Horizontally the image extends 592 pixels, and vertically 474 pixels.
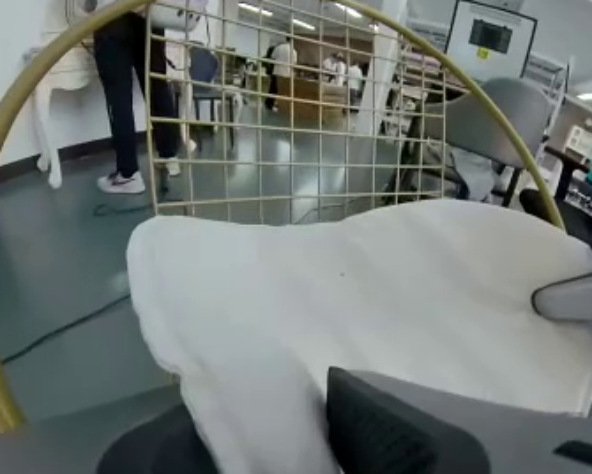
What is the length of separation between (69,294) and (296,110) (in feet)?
12.065

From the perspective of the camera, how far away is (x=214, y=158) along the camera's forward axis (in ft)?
6.037

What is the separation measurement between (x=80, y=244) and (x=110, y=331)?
46.4 cm

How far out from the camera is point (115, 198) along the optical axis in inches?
46.14

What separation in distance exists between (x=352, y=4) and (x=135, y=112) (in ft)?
6.759

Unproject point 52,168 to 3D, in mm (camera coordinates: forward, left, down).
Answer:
(1129, 1327, -374)

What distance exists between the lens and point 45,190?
1.123 meters

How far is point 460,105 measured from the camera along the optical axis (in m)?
0.744

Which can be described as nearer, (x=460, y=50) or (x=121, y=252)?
(x=121, y=252)

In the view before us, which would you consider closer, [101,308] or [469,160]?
[101,308]

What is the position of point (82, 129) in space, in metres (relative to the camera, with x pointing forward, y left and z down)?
(1.462, 1.458, -0.736)

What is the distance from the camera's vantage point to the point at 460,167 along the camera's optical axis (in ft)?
2.978

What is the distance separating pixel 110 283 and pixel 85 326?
6.88 inches

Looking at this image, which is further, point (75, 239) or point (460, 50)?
point (460, 50)

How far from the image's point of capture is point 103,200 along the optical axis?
1138 millimetres

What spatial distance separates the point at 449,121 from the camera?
0.789 meters

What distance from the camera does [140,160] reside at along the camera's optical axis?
162.3 centimetres

